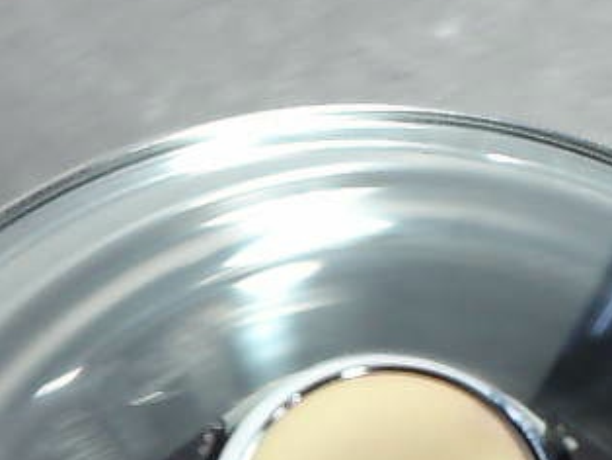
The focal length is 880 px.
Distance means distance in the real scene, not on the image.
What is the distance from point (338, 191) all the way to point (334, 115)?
0.058 feet

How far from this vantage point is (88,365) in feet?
0.602

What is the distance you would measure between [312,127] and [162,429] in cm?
7.3

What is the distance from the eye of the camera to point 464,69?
0.447 meters

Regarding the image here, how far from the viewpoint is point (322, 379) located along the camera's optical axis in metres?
0.111

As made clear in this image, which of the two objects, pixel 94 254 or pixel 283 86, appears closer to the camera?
pixel 94 254

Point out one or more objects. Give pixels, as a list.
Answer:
- glass dome (332, 229)

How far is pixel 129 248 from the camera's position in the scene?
0.616ft

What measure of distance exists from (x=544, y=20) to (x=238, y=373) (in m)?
0.338

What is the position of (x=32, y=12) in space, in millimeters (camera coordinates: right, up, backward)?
(-145, 116, -496)

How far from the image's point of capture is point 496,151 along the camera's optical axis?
0.197 meters

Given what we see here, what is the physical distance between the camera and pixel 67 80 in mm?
463

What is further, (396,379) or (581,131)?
(581,131)

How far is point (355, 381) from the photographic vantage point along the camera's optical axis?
109mm

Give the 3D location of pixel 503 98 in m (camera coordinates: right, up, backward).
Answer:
(0.098, 0.065, -0.434)

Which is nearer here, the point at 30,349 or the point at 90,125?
the point at 30,349

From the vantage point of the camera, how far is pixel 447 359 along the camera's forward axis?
0.641 feet
